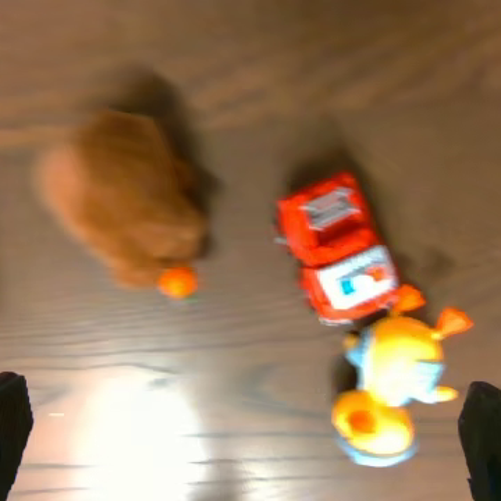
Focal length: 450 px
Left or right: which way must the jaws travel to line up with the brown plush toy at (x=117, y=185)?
left
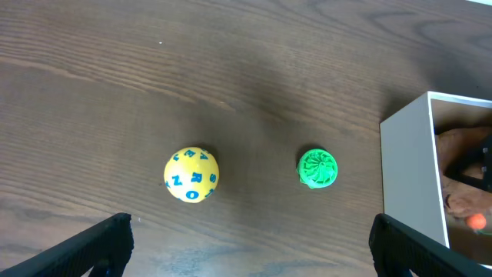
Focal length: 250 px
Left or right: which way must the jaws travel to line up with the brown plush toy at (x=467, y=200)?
right
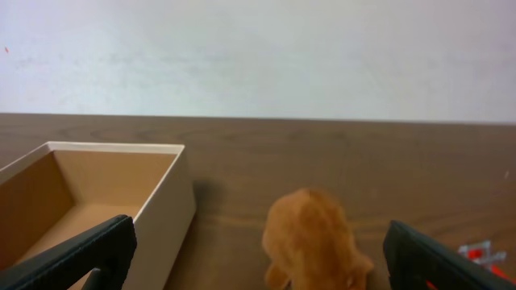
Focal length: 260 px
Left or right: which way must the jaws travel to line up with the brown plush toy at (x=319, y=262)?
right
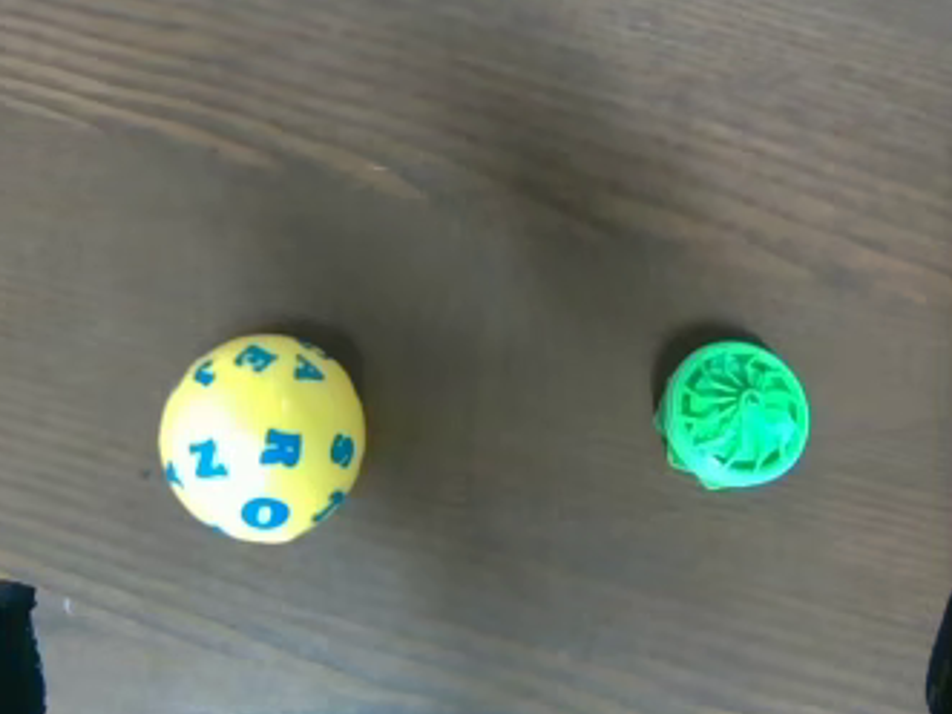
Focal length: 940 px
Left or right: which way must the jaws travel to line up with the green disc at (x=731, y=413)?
right
